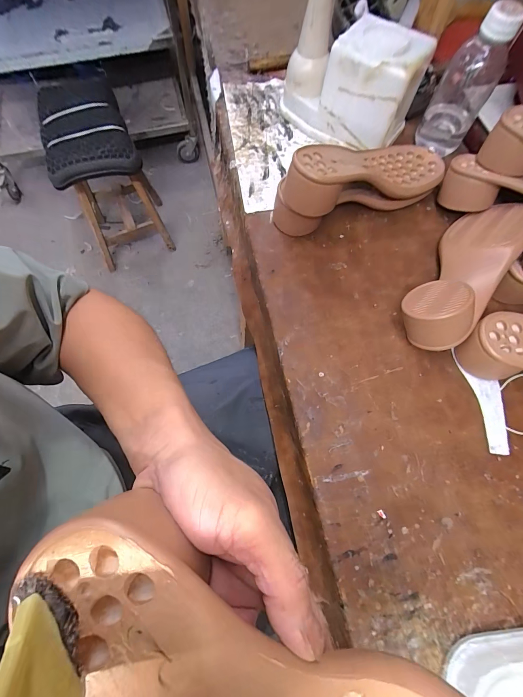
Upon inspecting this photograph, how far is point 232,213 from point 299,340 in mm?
307

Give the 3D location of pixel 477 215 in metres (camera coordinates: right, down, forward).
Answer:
(0.293, -0.180, 0.440)

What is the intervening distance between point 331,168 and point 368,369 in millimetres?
243

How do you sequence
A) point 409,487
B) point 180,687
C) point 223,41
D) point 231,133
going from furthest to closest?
point 223,41
point 231,133
point 409,487
point 180,687

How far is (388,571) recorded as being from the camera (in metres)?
0.296

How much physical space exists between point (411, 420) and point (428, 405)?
0.028 meters

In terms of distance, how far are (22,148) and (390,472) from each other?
6.385 feet

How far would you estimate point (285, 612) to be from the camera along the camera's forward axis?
0.122 meters

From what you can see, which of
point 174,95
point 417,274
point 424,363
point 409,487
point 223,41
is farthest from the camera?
point 174,95

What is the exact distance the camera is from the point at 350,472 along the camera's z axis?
331mm

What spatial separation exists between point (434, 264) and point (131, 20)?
1.408 metres

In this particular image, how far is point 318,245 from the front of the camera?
450 mm

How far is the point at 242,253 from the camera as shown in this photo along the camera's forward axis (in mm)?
529

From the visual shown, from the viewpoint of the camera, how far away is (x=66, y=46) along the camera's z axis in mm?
1089

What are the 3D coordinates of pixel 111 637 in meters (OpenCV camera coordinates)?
(-0.059, 0.113, 0.112)

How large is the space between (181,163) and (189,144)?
0.099 meters

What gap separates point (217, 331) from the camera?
113.5 centimetres

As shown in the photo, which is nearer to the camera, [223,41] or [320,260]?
[320,260]

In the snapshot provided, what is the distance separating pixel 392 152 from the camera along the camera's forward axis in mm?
472

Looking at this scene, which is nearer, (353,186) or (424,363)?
(424,363)

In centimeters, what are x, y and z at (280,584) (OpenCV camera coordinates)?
(0.8, 10.0, 12.5)

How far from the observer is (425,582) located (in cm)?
29.3

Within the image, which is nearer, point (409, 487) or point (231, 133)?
point (409, 487)
